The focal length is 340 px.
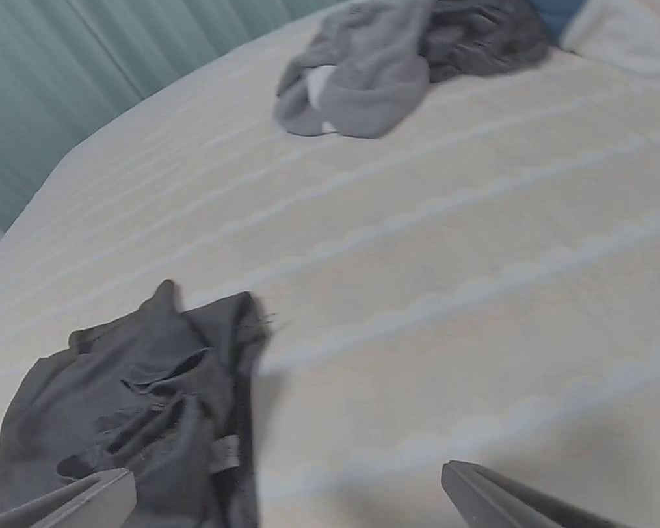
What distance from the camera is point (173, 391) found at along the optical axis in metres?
0.20

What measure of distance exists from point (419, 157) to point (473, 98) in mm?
114

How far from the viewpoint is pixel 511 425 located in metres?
0.14

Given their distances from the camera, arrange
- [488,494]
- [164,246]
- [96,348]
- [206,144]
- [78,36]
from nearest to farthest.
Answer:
[488,494] → [96,348] → [164,246] → [206,144] → [78,36]

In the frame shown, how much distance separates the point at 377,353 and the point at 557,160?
0.21 meters

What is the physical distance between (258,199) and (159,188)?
0.703 ft

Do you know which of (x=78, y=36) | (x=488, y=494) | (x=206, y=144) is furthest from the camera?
(x=78, y=36)

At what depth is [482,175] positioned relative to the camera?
0.835 ft

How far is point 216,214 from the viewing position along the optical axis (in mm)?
344

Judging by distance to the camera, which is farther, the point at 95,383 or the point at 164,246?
the point at 164,246

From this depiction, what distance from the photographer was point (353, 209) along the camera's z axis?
0.902ft

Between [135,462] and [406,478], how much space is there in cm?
16.0

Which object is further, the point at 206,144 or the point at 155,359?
the point at 206,144

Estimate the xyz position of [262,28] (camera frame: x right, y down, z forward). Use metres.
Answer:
(-0.258, -1.022, 1.299)

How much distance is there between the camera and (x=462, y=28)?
0.34m

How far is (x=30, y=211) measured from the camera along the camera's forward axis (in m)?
0.82

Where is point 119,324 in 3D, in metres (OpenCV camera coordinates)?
(-0.191, 0.052, 0.267)

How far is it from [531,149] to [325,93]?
0.20 m

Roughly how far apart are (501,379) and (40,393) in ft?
1.22

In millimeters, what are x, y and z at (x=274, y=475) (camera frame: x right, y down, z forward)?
(-27, 112, 158)

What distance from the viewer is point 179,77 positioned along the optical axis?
1.39 metres

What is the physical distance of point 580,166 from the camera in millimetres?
229
